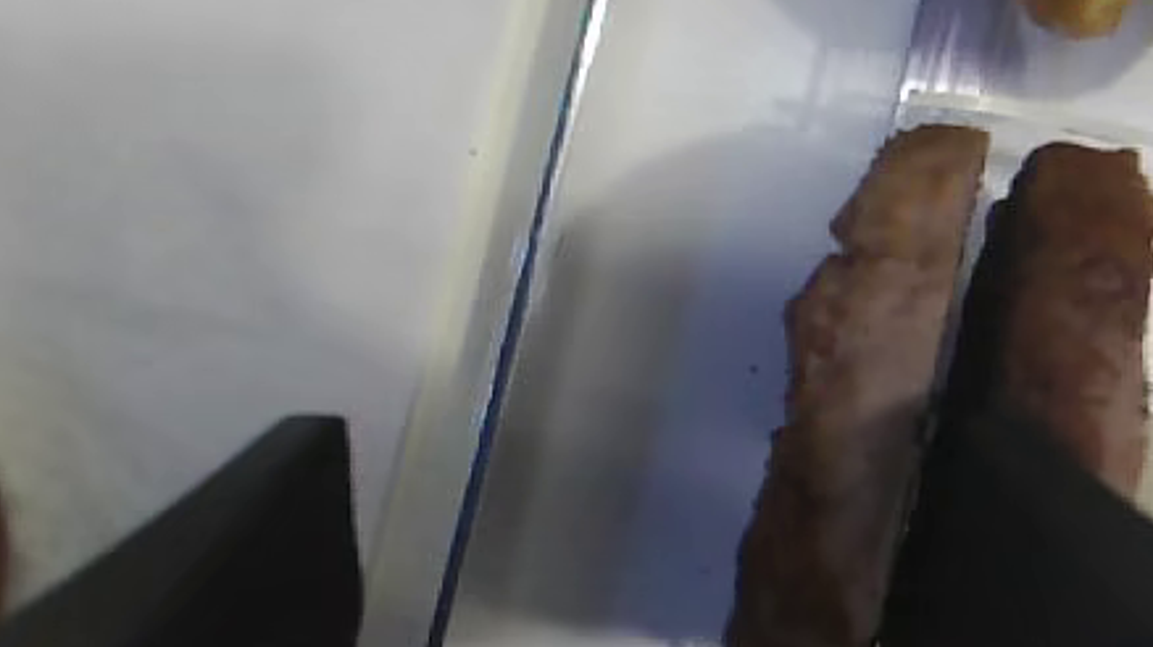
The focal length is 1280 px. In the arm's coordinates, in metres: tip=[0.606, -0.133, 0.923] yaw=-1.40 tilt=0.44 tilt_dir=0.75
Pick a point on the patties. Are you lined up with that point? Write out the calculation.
Patties: pixel (935, 479)
Going straight down, the gripper lands at: (805, 351)
Error right in the image ≈ 0.025 m
Error up in the image ≈ -0.002 m
Image right, in the arm's axes = (cos(yaw), sin(yaw)) = (cos(-1.40), sin(-1.40)) = (0.170, -0.985)
Image up, in the arm's axes = (-sin(yaw), cos(yaw)) = (0.985, 0.170)
Move = error right · image right + error up · image up = 0.025 · (0.170, -0.985) + (-0.002) · (0.985, 0.170) = (0.002, -0.025) m
Goal = tip + move = (0.606, -0.133) + (0.002, -0.025) = (0.608, -0.158) m
Length of the move = √(0.002² + (-0.025)²) = 0.025 m
Lined up (within 0.02 m)? 0.025 ≥ 0.02, so no
